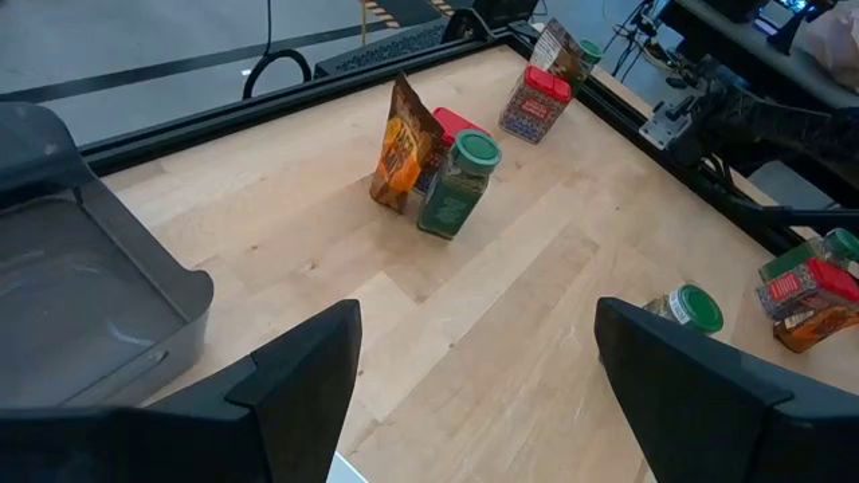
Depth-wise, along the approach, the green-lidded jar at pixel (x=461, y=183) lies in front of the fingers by 0.286 metres.
